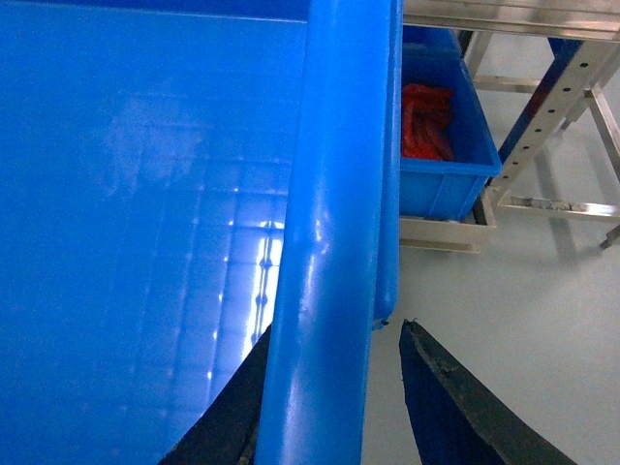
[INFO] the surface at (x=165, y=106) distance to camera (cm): 25.4
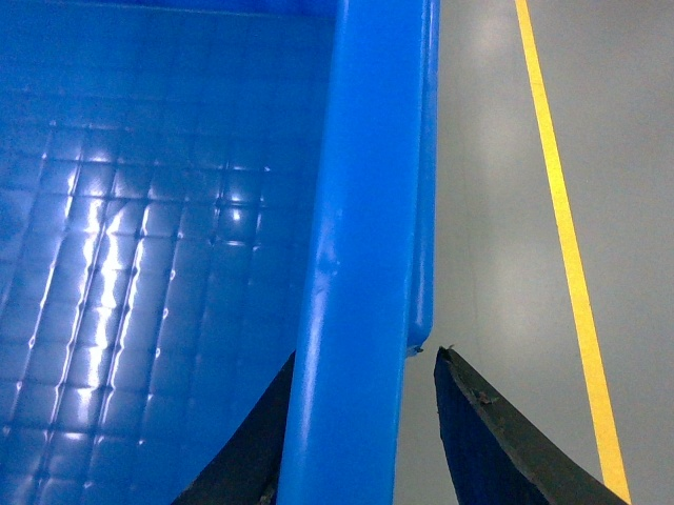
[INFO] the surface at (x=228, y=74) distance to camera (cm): 25.3
